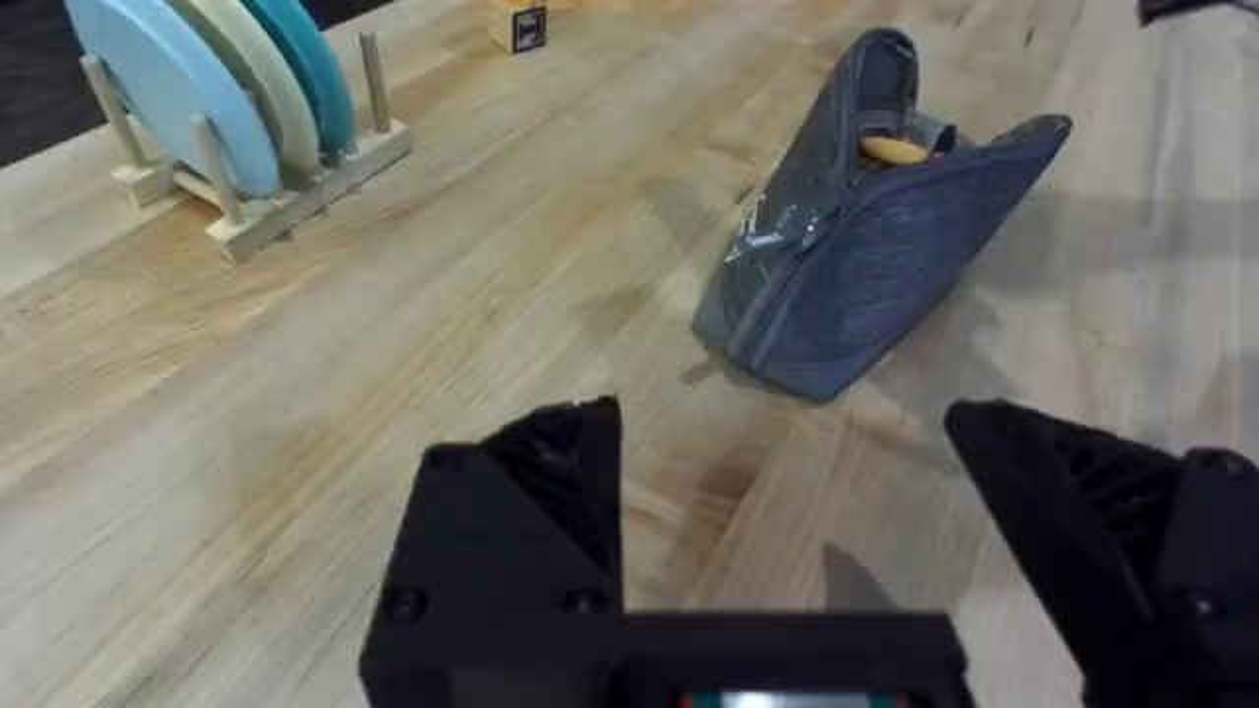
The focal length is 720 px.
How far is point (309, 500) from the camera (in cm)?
27.2
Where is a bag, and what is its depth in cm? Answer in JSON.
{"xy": [888, 217], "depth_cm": 30.5}
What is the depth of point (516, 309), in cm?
34.9
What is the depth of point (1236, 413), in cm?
36.4
